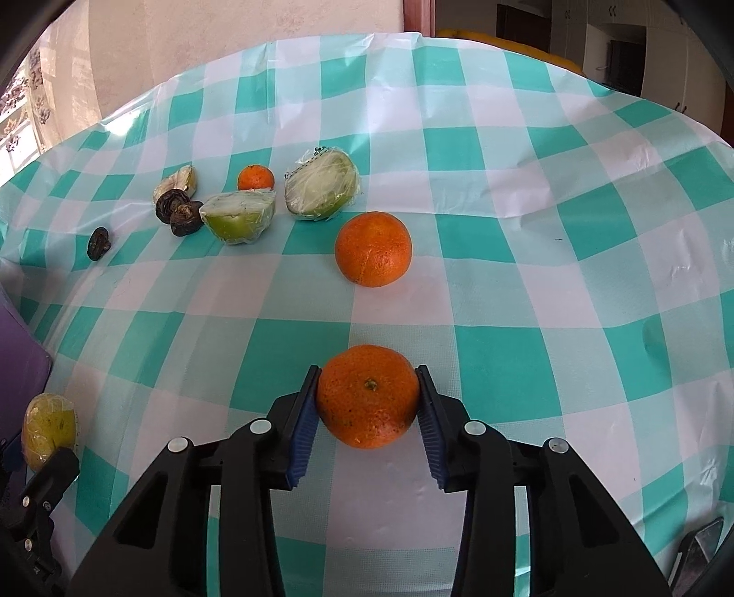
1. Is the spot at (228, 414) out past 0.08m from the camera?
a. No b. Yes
b.
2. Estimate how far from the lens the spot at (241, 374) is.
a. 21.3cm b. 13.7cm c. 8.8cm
b.
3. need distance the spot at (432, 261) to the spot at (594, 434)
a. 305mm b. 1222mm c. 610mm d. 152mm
d.
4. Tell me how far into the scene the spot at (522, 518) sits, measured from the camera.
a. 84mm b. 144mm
a.
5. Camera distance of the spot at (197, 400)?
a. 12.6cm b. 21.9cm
a.
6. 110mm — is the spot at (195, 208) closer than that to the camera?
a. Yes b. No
b.
